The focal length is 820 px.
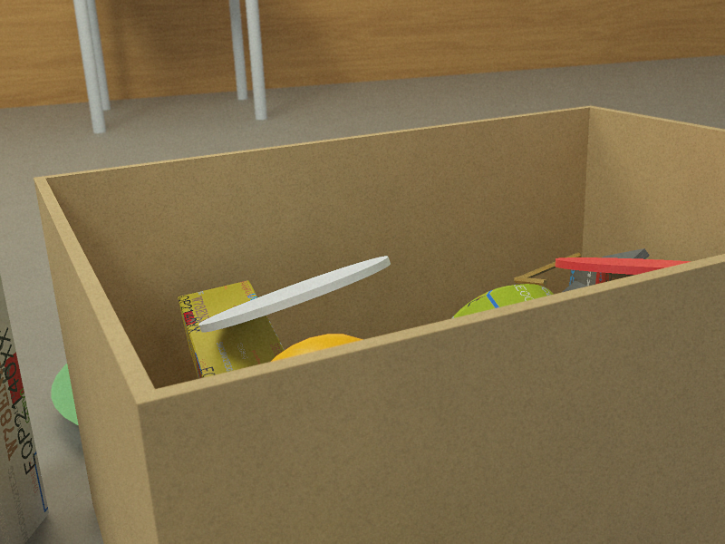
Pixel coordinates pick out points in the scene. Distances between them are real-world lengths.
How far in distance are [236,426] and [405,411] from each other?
53mm

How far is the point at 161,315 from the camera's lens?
0.52 meters

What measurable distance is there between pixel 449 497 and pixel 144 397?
10.8 centimetres

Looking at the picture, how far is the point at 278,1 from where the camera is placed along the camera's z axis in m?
2.46

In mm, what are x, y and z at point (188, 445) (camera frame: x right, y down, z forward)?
(-47, 46, 219)

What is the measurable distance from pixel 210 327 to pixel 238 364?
0.03 meters

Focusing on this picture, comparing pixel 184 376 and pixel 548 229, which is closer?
pixel 184 376

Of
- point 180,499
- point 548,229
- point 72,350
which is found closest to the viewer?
point 180,499

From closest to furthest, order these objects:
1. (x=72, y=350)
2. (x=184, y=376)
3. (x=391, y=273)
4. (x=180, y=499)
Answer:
(x=180, y=499) → (x=72, y=350) → (x=184, y=376) → (x=391, y=273)

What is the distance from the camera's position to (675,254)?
56.4 cm

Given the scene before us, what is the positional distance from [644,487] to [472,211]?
0.32m

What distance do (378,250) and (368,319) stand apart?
51 mm

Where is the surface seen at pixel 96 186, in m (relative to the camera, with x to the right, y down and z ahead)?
(-0.155, -0.050, 0.476)

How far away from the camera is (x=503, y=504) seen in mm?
278

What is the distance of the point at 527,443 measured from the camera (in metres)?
0.27

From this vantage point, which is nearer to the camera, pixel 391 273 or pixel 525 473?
pixel 525 473

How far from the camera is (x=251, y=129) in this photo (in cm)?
186.7

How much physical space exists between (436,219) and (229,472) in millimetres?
381

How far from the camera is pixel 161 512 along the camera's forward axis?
8.72 inches

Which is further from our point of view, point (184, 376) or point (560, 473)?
point (184, 376)

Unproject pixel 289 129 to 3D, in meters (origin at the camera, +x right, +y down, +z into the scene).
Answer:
(-0.164, -0.322, 1.847)

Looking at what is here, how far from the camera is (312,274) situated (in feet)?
1.82

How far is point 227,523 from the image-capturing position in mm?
232
